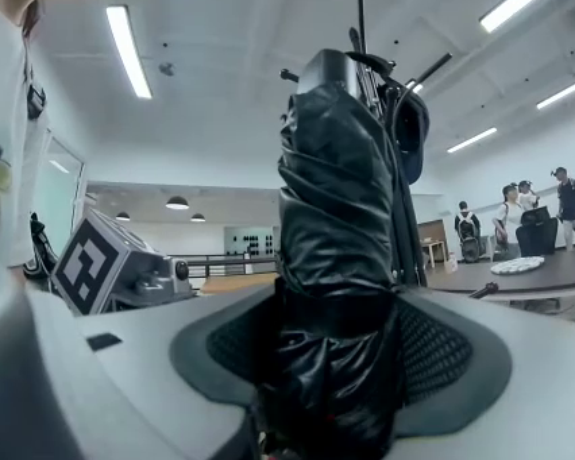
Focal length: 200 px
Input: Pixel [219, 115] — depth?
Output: Pixel [219, 115] sits 3.455 m from the camera.
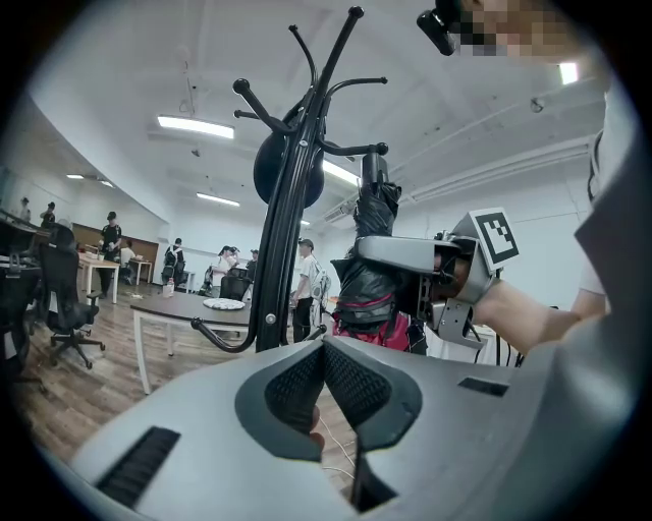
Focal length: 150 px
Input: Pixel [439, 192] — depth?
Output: Pixel [439, 192] sits 2.166 m from the camera.
